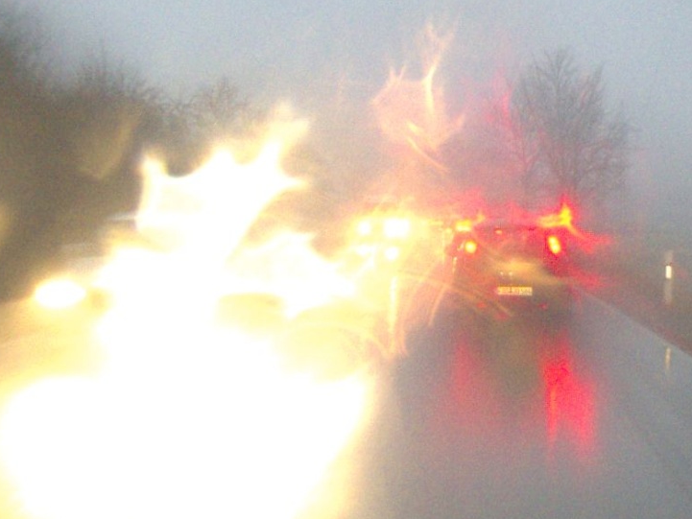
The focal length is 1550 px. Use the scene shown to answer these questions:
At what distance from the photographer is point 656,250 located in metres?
24.5

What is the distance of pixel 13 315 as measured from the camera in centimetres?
2331

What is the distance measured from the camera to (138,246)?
1699 cm

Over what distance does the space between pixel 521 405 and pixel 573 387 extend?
726 mm

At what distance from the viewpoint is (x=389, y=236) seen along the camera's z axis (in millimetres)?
77367

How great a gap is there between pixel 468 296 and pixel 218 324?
4484 mm

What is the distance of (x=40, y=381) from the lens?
1678 centimetres

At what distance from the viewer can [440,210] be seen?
4450cm

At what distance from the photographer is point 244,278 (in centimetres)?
1740

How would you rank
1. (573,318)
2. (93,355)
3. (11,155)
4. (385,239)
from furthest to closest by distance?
(385,239) → (11,155) → (573,318) → (93,355)

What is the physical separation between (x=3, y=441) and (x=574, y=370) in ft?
35.1

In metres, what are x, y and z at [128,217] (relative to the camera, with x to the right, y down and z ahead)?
(-2.29, -0.43, 16.84)

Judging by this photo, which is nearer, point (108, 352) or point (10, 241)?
point (108, 352)

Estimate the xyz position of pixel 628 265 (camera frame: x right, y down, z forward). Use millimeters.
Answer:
(4517, 92, 24588)

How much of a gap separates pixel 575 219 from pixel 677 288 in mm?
4685

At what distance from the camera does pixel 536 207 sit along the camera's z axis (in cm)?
2047

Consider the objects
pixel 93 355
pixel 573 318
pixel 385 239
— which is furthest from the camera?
pixel 385 239

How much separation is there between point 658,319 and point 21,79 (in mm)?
17254

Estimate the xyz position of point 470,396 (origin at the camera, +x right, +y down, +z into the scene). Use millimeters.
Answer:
(1656, 1739, 20535)

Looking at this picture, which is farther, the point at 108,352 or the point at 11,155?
the point at 11,155

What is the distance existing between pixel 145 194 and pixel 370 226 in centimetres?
6074

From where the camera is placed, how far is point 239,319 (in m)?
17.1
